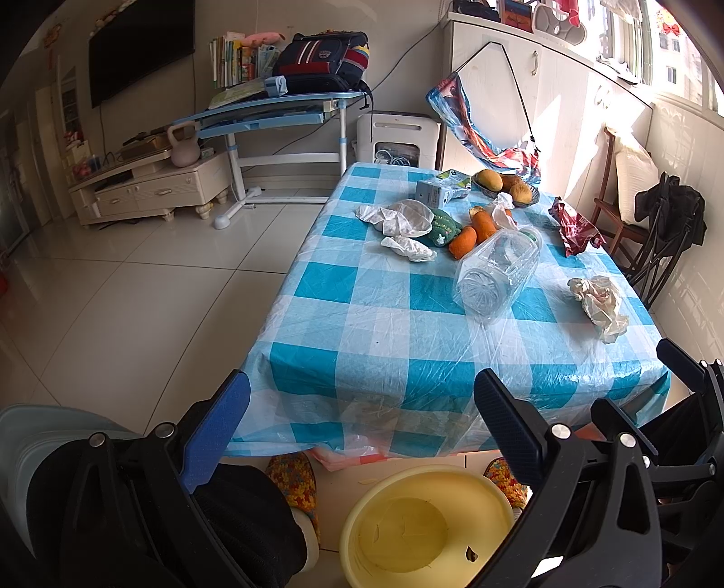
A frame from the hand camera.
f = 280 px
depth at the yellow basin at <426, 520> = 14.8 in
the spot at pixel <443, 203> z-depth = 15.3 in
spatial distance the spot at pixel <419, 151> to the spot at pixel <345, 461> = 47.4 in
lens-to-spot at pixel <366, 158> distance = 46.0 in
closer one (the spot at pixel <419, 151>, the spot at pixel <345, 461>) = the spot at pixel <345, 461>
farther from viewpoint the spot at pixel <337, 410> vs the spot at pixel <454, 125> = the spot at pixel <454, 125>
